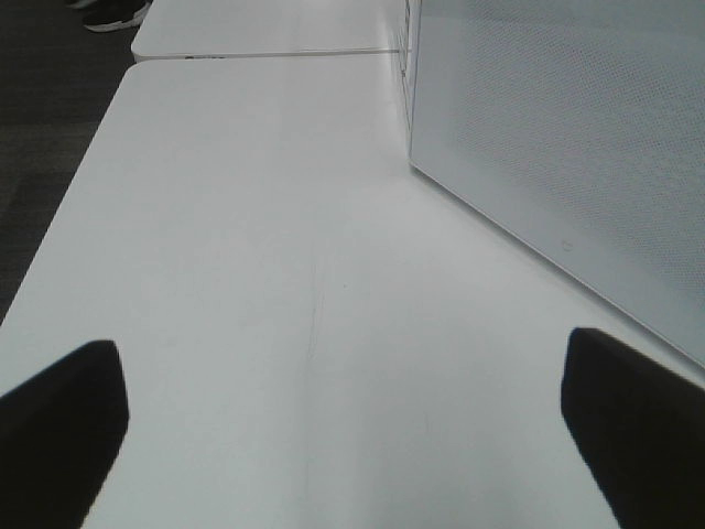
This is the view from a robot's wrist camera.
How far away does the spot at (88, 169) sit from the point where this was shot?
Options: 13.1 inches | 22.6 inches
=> 22.6 inches
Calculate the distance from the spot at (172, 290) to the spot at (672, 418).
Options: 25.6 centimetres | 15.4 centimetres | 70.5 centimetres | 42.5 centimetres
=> 42.5 centimetres
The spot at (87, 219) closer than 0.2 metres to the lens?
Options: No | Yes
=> No
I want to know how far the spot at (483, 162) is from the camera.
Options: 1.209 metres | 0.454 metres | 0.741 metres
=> 0.454 metres
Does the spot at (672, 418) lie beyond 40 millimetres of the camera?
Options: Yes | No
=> Yes
